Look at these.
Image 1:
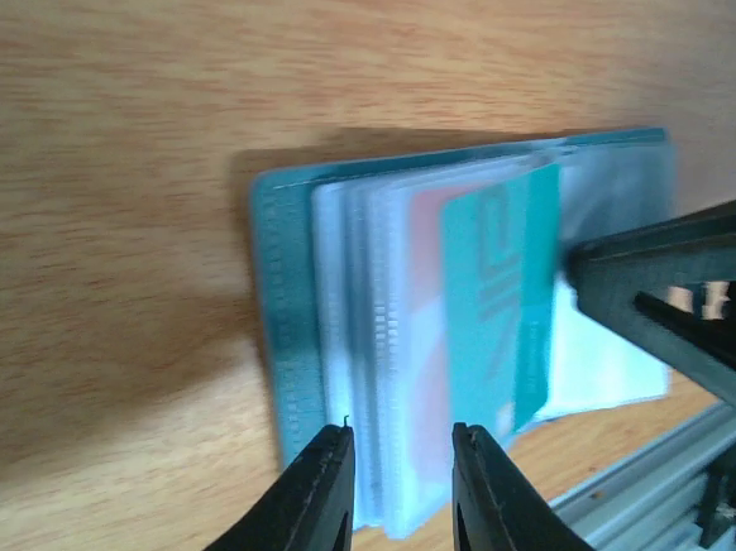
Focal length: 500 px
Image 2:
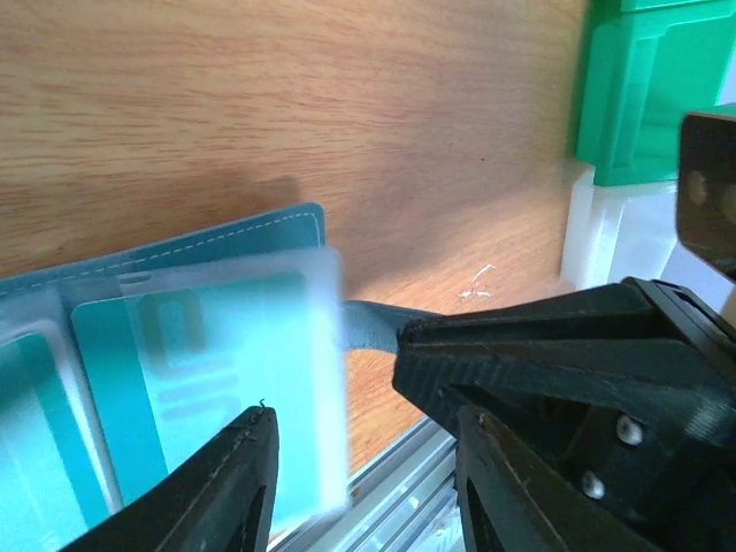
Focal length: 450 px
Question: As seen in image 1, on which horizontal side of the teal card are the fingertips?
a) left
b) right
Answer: a

